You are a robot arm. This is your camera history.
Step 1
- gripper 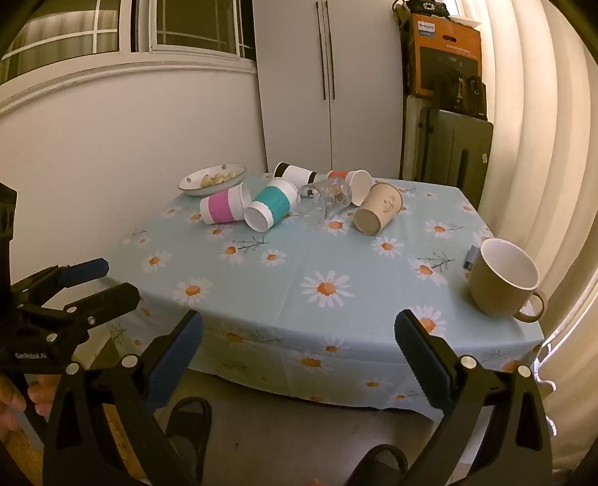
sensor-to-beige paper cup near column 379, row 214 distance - 35.7cm.
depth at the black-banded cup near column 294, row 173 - 50.6cm.
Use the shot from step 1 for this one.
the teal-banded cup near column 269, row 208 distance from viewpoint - 39.2cm.
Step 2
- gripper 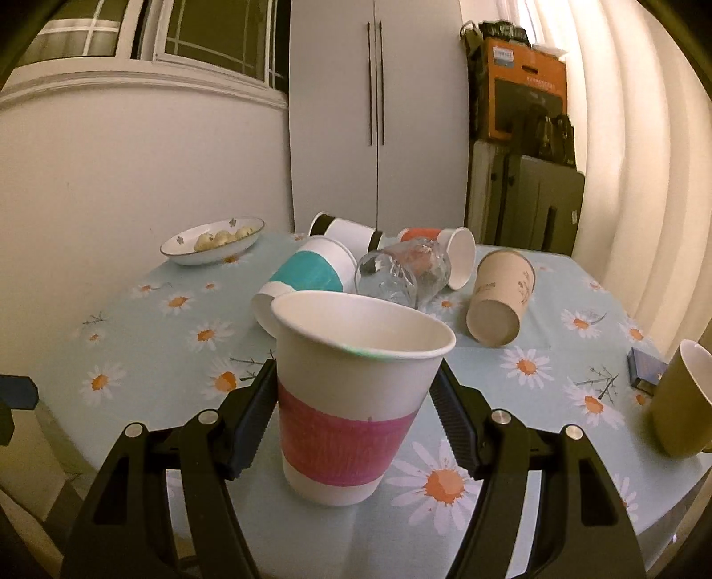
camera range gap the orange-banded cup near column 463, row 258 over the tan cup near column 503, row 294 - 10.3cm.
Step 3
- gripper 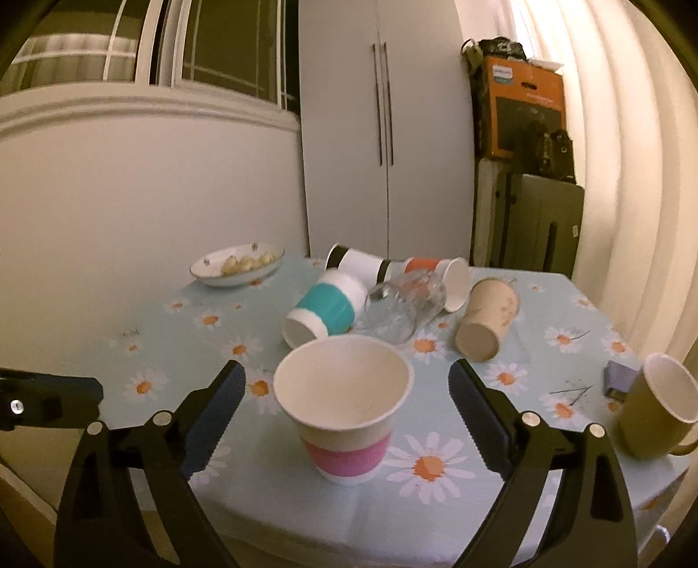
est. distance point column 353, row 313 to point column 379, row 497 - 20.2cm.
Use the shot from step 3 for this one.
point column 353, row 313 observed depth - 30.9cm.
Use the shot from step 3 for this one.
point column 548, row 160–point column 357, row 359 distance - 113.5cm.
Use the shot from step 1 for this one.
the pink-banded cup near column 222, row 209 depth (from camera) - 41.9cm.
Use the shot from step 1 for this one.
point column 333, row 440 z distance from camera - 41.4cm.
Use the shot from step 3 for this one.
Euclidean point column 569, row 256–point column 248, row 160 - 147.4cm.
